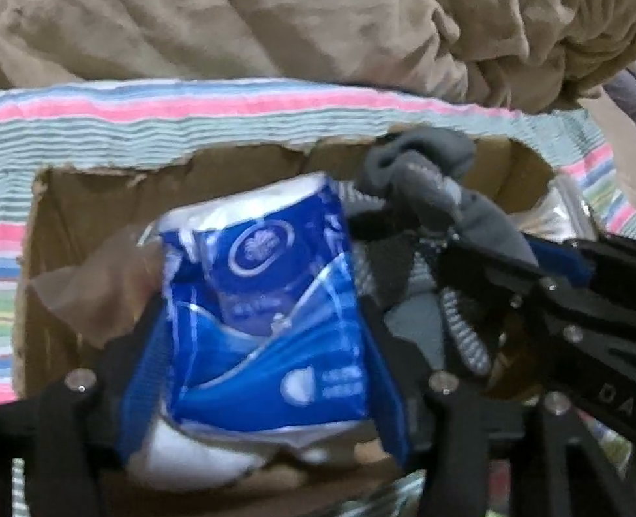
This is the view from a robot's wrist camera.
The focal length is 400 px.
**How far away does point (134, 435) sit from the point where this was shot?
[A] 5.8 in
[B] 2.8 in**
[B]

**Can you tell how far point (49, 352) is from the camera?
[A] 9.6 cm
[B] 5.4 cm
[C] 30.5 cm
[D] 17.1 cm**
[A]

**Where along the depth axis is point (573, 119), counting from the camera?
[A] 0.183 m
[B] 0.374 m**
[B]

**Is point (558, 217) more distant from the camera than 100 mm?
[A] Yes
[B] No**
[A]

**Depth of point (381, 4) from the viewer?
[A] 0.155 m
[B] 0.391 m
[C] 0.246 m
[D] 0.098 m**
[C]

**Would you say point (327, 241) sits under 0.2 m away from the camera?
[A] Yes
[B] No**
[A]

